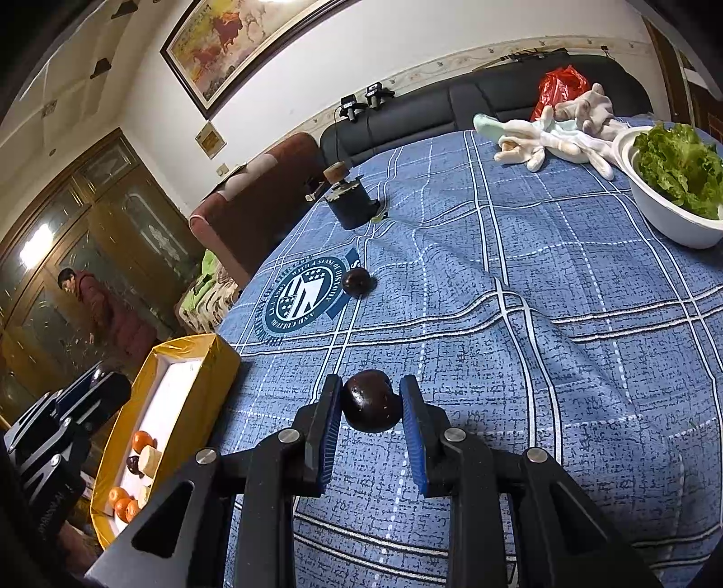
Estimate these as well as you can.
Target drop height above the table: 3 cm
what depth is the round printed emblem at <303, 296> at 317 millimeters
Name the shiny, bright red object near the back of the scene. It is a red plastic bag.
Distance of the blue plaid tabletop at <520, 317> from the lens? 138 millimeters
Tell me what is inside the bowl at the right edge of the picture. Leafy green lettuce
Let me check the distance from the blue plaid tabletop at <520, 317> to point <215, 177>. 2806 millimeters
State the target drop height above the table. The target drop height above the table is 3 cm.
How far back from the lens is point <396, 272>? 253 millimeters
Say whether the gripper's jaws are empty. No, they hold a dark round object.
